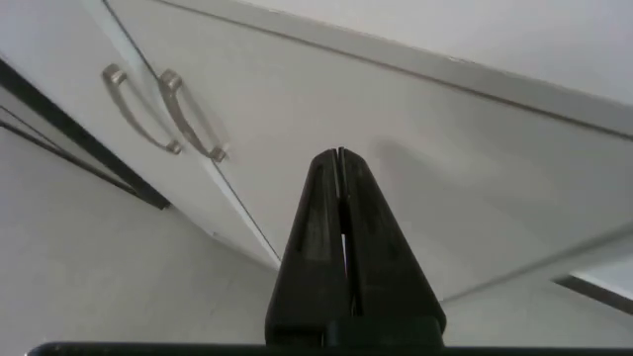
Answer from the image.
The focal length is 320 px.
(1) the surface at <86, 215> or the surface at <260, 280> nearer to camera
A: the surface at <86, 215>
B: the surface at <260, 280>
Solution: B
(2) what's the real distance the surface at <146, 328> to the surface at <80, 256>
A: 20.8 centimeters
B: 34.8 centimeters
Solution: B
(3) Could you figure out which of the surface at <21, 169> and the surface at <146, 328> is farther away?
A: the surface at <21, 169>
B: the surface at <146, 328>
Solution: A
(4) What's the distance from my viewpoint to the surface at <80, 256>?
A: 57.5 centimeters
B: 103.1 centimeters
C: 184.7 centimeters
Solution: B
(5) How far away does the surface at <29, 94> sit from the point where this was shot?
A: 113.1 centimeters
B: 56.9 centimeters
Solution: B
